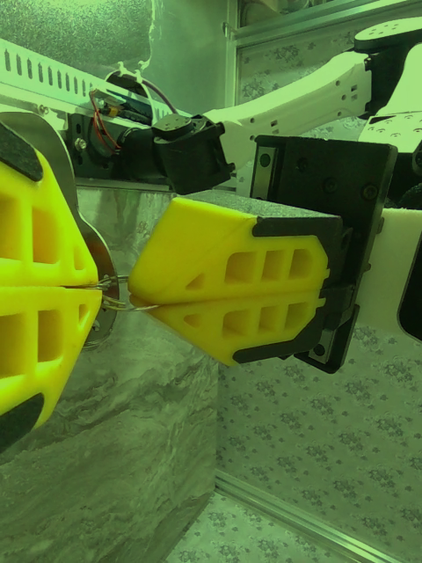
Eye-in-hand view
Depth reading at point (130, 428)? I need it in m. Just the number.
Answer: 0.551
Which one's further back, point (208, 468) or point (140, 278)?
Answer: point (208, 468)
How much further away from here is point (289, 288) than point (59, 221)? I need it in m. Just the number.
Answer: 0.042
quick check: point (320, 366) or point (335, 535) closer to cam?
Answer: point (320, 366)
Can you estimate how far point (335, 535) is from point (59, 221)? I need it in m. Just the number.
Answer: 0.928
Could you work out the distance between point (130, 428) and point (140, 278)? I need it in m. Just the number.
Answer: 0.521
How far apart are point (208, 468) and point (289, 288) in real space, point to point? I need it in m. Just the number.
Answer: 0.819
